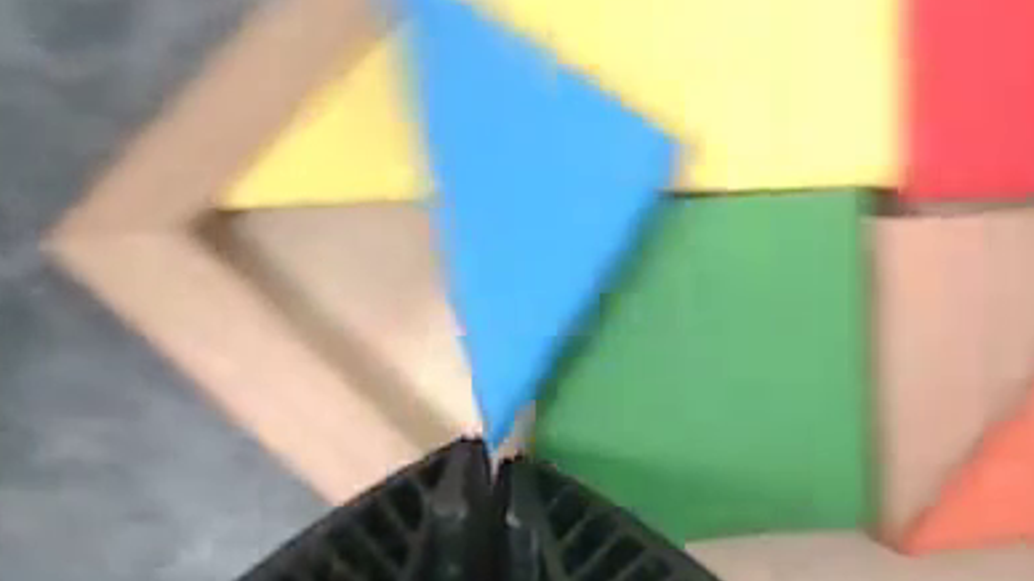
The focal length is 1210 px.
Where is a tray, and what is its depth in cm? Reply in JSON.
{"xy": [131, 246], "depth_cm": 12.3}
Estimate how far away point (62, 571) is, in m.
0.133
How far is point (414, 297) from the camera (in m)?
0.132
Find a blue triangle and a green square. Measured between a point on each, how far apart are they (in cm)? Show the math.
Blue triangle: pixel (531, 171), depth ~ 12.4 cm
Green square: pixel (734, 358), depth ~ 12.8 cm
Difference in the image plane ~ 2.9 cm
Depth difference = 12.8 - 12.4 = 0.4 cm
Total distance = sqrt(difference in the image plane**2 + depth difference**2) = sqrt(2.9**2 + 0.4**2) = 2.9 cm
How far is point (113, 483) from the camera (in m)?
0.133
